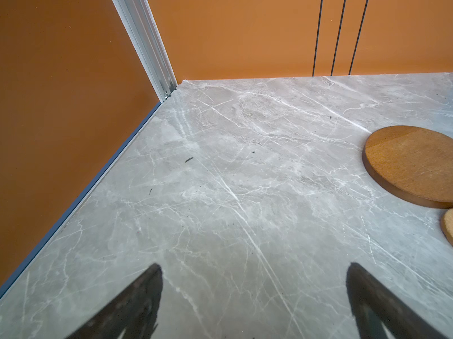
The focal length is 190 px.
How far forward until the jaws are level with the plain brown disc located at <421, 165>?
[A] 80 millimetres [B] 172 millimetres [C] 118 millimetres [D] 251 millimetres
[C] 118 millimetres
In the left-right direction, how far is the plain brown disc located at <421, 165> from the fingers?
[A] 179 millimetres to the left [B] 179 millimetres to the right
[B] 179 millimetres to the right
